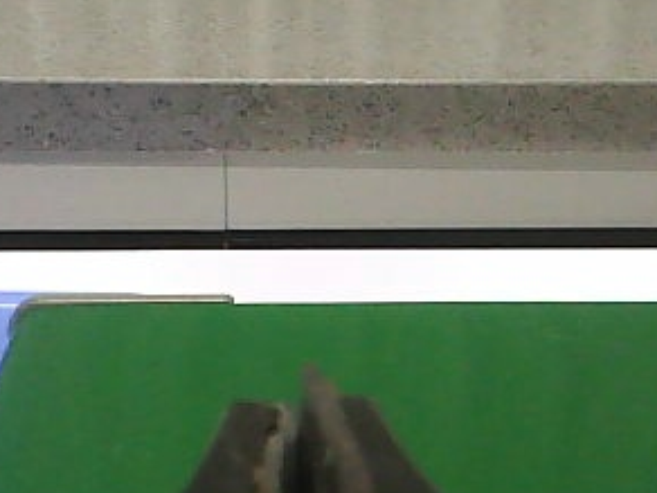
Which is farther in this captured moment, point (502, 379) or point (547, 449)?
point (502, 379)

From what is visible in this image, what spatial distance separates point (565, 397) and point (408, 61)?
281mm

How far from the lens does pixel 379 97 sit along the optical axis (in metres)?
0.560

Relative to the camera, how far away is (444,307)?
1.315ft

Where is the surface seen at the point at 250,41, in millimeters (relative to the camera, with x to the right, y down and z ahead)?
(-44, -116, 619)

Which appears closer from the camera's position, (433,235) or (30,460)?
(30,460)

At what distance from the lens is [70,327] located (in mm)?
383

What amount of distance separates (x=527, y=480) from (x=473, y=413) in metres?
0.034

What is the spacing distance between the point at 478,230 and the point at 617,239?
0.076 m

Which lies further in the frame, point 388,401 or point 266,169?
point 266,169

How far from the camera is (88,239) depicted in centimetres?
60.3

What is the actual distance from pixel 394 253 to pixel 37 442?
303 millimetres

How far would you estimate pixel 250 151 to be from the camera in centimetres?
57.9

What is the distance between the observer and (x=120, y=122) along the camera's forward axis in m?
0.564

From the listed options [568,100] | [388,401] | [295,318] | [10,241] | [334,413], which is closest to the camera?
[334,413]

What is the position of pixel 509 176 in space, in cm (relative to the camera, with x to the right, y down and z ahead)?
(9.7, -3.8, 59.5)

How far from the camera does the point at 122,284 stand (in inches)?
22.04

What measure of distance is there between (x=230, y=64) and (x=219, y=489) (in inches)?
19.75

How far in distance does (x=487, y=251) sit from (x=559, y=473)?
0.958ft

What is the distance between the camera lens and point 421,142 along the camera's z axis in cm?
57.4

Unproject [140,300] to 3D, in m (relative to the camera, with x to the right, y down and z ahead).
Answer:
(-0.068, 0.020, 0.399)

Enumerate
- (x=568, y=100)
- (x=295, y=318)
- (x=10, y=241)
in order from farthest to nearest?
(x=10, y=241), (x=568, y=100), (x=295, y=318)

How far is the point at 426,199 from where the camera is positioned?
60.1cm
